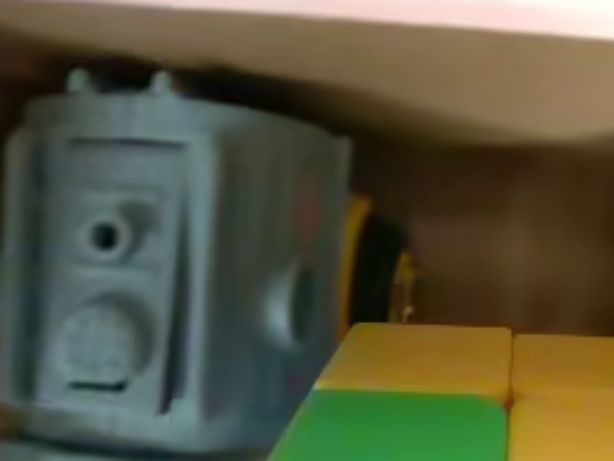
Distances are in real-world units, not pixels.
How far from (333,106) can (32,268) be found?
2.01 inches

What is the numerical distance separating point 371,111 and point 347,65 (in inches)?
1.31

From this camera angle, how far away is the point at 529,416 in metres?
0.083

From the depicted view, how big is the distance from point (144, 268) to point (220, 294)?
0.011 metres

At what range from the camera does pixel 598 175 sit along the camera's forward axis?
6.30 inches

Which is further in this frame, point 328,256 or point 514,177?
point 514,177

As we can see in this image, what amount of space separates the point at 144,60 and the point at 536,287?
94 mm

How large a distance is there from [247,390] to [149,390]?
0.013 metres

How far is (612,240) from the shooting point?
0.522ft

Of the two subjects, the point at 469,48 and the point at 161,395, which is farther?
the point at 161,395

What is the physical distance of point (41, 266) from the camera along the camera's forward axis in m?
0.117

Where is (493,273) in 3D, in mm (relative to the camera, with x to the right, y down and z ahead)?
(41, 9, 167)

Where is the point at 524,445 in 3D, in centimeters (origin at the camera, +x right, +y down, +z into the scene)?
(2.2, 2.2, 7.7)

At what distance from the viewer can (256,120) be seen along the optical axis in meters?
0.115

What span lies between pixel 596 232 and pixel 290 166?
3.03 inches

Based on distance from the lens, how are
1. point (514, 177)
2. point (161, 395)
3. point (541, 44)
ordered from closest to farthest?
point (541, 44) < point (161, 395) < point (514, 177)

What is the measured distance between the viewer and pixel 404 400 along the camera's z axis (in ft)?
0.297

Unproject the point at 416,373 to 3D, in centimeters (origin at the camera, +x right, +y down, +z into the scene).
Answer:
(1.4, 1.8, 9.8)

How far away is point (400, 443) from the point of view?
0.081 m

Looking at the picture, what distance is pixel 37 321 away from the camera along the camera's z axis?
0.382 feet

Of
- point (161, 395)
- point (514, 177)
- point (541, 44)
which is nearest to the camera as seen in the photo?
point (541, 44)

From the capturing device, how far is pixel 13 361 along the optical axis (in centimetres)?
11.6

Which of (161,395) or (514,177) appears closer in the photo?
(161,395)
